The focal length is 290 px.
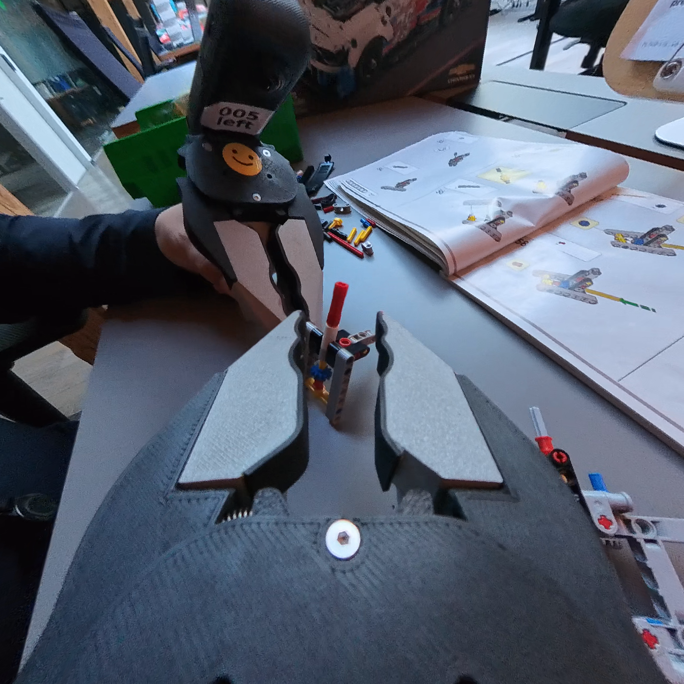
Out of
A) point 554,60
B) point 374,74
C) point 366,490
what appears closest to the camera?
point 366,490

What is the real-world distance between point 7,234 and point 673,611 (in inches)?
20.03

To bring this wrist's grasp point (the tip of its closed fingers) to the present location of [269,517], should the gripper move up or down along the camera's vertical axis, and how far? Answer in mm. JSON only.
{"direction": "down", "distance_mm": 46}

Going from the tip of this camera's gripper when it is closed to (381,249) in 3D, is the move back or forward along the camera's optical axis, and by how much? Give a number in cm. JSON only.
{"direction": "forward", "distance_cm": 13.9}

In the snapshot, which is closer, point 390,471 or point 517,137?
point 390,471

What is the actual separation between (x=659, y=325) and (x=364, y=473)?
20.3cm

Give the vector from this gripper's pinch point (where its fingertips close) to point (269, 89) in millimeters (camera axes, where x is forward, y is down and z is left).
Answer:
(4, -124, 39)

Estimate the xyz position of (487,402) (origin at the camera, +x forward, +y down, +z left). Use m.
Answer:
(0.084, 0.018, -0.043)

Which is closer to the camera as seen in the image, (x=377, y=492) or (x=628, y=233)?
(x=377, y=492)

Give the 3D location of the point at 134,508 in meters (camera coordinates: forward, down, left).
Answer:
(0.057, 0.033, 0.041)

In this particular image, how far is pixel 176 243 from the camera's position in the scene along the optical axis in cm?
23.7

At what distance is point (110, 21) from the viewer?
3364mm

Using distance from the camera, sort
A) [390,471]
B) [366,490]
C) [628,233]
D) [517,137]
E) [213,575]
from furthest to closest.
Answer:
[517,137], [628,233], [366,490], [390,471], [213,575]

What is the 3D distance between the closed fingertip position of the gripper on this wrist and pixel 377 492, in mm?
100

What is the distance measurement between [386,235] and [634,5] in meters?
0.280

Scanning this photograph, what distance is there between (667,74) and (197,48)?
2.851 metres

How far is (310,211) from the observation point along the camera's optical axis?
21.4 cm

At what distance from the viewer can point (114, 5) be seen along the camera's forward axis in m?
3.555

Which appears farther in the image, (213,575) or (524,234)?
(524,234)

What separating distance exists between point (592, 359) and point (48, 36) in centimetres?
698.8

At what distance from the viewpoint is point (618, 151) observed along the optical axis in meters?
0.320

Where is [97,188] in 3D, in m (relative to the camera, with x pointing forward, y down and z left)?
(3.256, -1.744, 2.771)

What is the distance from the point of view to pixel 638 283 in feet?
0.652

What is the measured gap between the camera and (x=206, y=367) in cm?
24.5

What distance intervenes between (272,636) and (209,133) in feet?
0.801

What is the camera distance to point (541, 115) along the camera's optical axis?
0.397m

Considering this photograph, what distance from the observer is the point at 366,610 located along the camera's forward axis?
0.042 m
